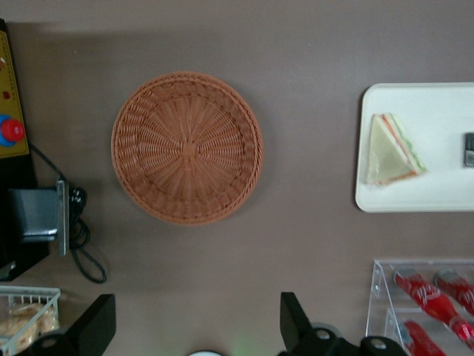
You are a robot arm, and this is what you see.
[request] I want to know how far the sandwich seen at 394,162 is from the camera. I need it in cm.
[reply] 59.3
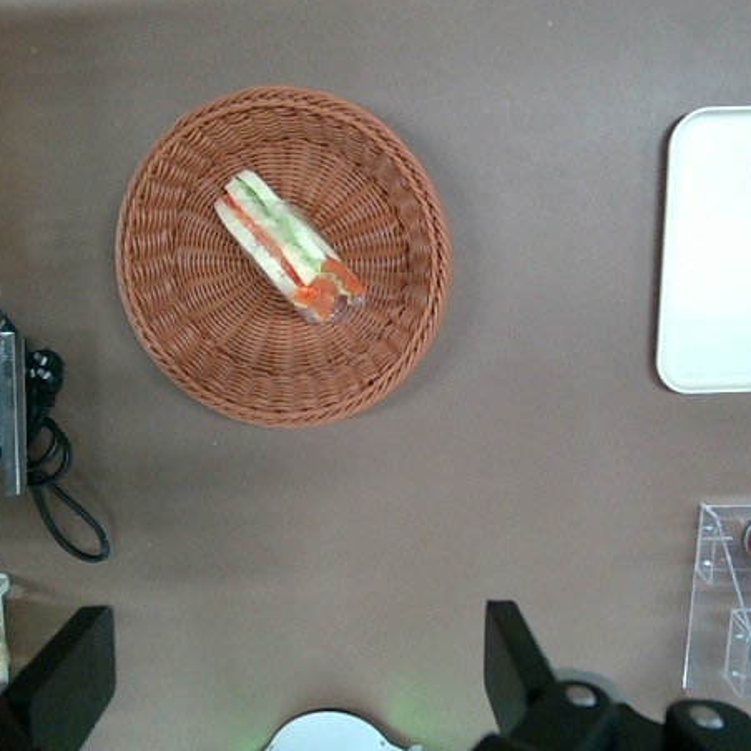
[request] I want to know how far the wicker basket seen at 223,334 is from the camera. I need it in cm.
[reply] 60.9
